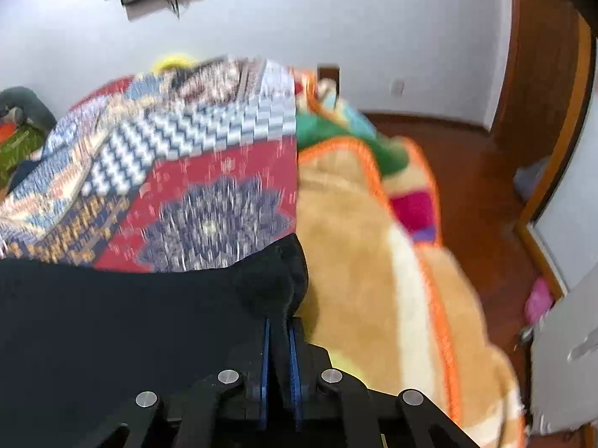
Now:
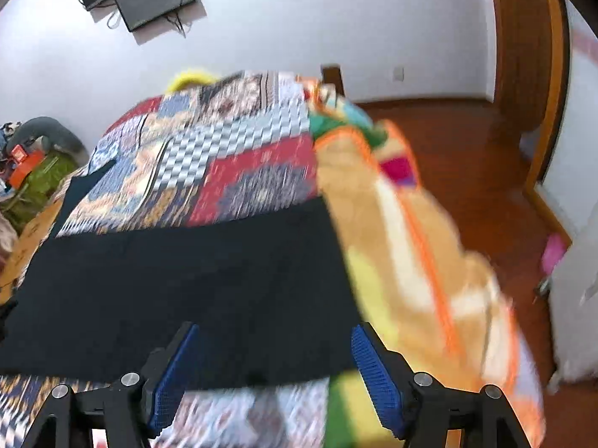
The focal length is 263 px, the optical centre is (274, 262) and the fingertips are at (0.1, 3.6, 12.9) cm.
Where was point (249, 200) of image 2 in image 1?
[190, 229]
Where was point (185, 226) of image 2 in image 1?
[95, 265]
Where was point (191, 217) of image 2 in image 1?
[107, 249]
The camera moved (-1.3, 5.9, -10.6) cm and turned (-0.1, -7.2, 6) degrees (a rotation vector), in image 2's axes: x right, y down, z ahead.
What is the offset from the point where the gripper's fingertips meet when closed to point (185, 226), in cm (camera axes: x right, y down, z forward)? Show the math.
Same point in image 1: (95, 265)
Lens distortion: too large to triangulate
Depth by eye ≈ 30.5 cm
Right of the camera ≈ -10.9 cm
Down from the camera ≈ -4.5 cm
From the fingertips = (right, down, depth) - fingertips = (-10.9, -4.5, 30.5) - (0.1, 3.6, 12.9) = (-11.0, -8.1, 17.6) cm
Is that point where the fingertips would close? no
